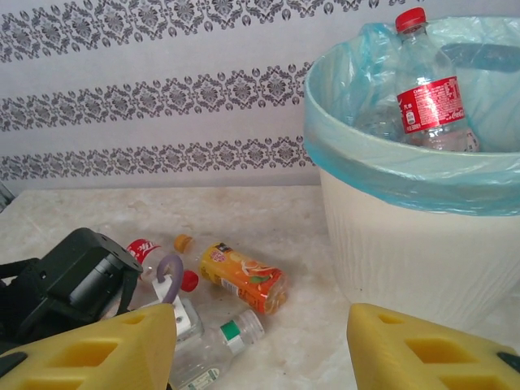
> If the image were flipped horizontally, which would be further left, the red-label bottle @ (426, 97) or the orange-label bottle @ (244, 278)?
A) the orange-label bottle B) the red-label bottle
B) the red-label bottle
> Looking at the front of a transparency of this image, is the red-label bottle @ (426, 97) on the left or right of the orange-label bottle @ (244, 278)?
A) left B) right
B) right
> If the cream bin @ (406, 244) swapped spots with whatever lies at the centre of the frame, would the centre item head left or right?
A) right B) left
A) right
